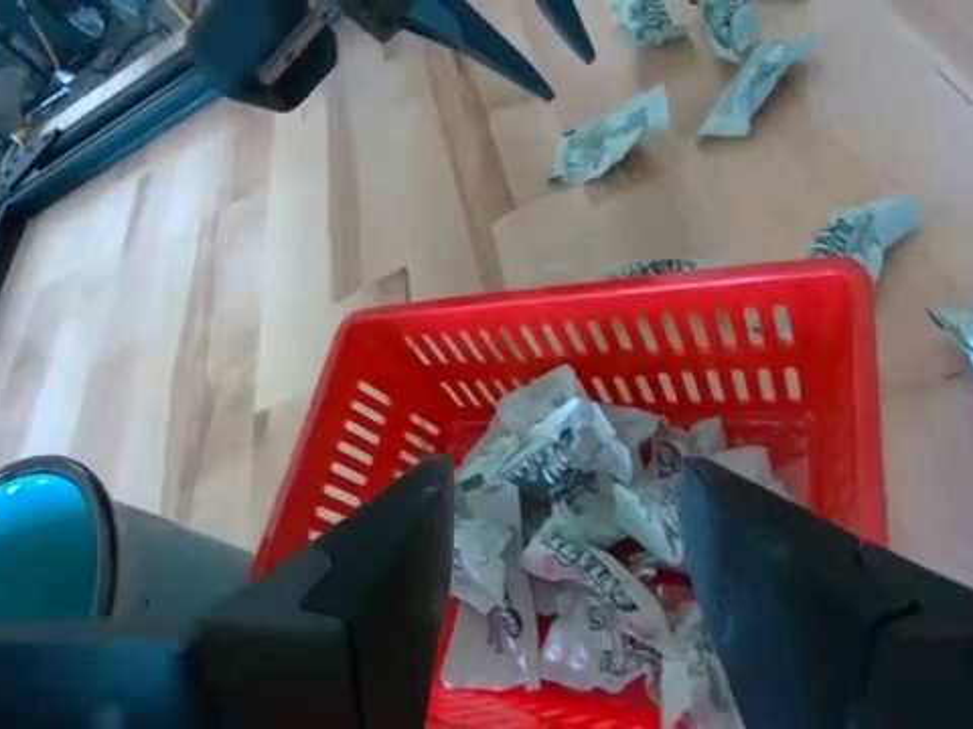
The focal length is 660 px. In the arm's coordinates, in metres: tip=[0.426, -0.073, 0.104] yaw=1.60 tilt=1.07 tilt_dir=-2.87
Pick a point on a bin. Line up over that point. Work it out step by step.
Bin: pixel (384, 434)
Going straight down, the gripper lands at: (664, 603)
Error right in the image ≈ -0.082 m
Error up in the image ≈ 0.064 m
Image right, in the arm's axes = (cos(yaw), sin(yaw)) = (cos(1.60), sin(1.60)) = (-0.029, 1.000)
Image up, in the arm's axes = (-sin(yaw), cos(yaw)) = (-1.000, -0.029)
Move = error right × image right + error up × image up = -0.082 × (-0.029, 1.000) + 0.064 × (-1.000, -0.029) = (-0.062, -0.084) m
Goal = tip + move = (0.426, -0.073) + (-0.062, -0.084) = (0.364, -0.157) m
Distance to move = √((-0.062)² + (-0.084)²) = 0.104 m
Lined up to begin with (within 0.02 m)? 0.104 ≥ 0.02, so no
